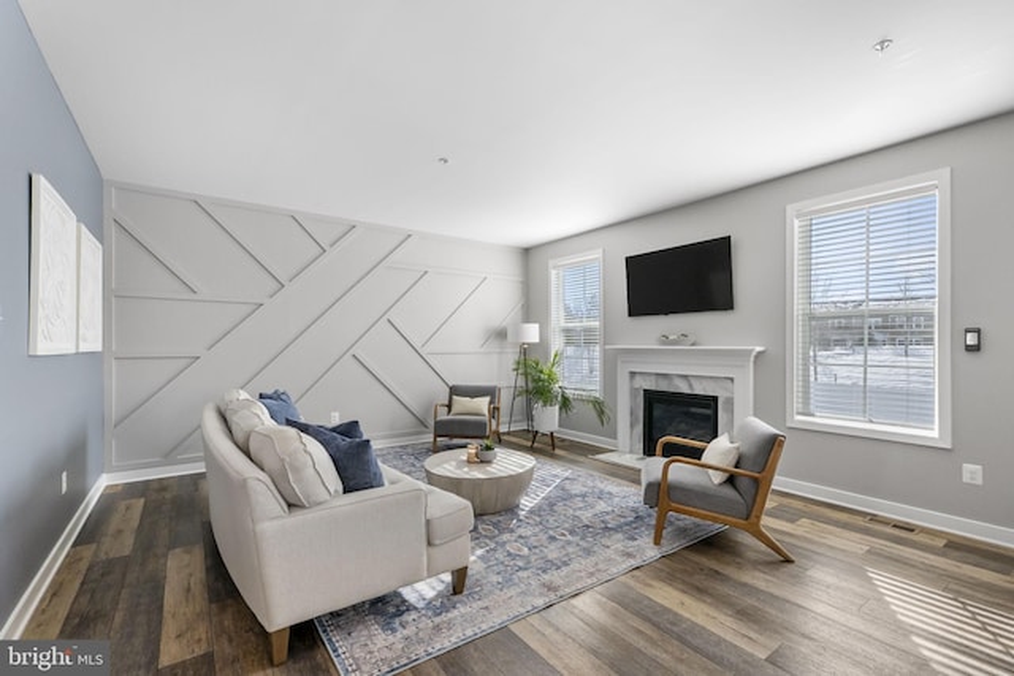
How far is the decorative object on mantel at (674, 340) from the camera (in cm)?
478.1
